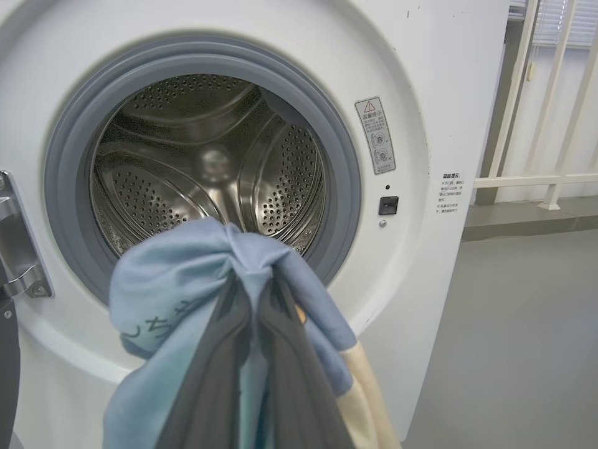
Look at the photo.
The camera sees the surface at (545, 294) at a depth of 100.7 centimetres.
From where the picture was taken, the surface at (529, 85) is about 132.6 centimetres away.
The depth at the surface at (511, 295) is 99.1 centimetres.
The straight-line distance between the surface at (529, 85) and the surface at (441, 422) is 136.3 centimetres.
Relative to the camera, the surface at (499, 229) sits at a depth of 138.4 centimetres.
The distance between the camera and the surface at (71, 154) comes out to 25.7 centimetres.
When the surface at (118, 373) and the surface at (441, 422) are compared by camera distance, the farther is the surface at (441, 422).
